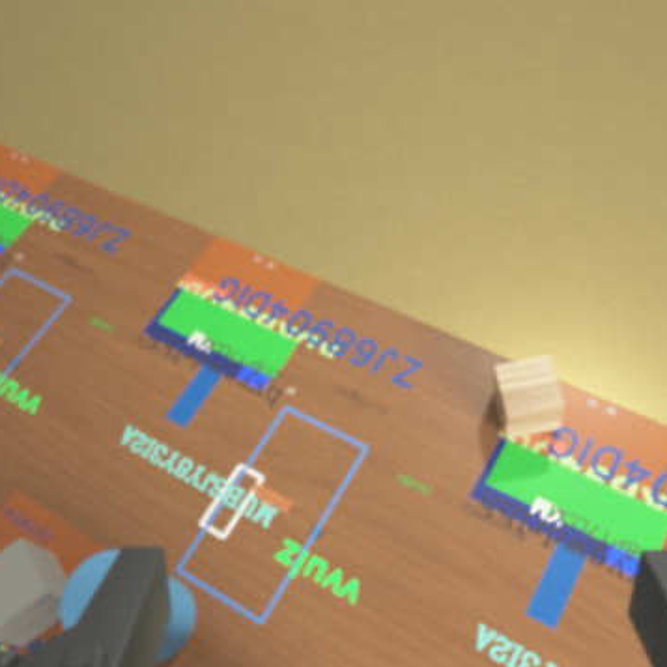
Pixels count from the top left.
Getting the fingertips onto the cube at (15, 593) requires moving 0.193 meters left, 0.170 meters down and 0.192 meters forward.
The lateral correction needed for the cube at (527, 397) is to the right.
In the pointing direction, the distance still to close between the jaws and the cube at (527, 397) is 0.249 meters.
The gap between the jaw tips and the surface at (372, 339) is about 0.337 meters.
